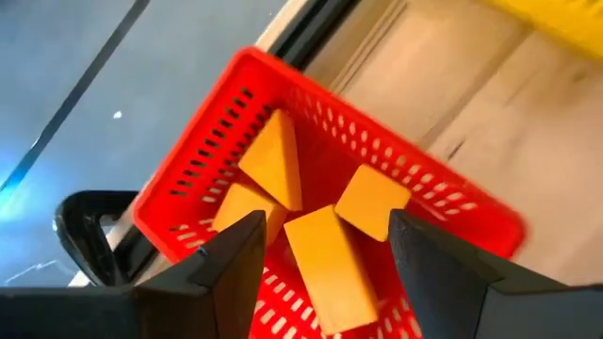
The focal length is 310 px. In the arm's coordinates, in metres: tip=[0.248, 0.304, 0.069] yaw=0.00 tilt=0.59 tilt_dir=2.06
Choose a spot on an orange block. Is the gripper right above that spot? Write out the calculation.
Orange block: at (375, 194)
Spot straight below the gripper: (351, 224)
Error right in the image ≈ 0.013 m
Error up in the image ≈ 0.014 m
Image right, in the arm's axes = (cos(yaw), sin(yaw)) = (cos(0.00), sin(0.00)) = (1.000, 0.000)
Image up, in the arm's axes = (-sin(yaw), cos(yaw)) = (0.000, 1.000)
Move = error right × image right + error up × image up = 0.013 × (1.000, 0.000) + 0.014 × (0.000, 1.000) = (0.013, 0.014) m
Target = tip + move = (0.248, 0.304) + (0.013, 0.014) = (0.261, 0.318) m
Distance to move = √(0.013² + 0.014²) = 0.019 m
Lined up (within 0.02 m)? 0.019 < 0.02, so yes
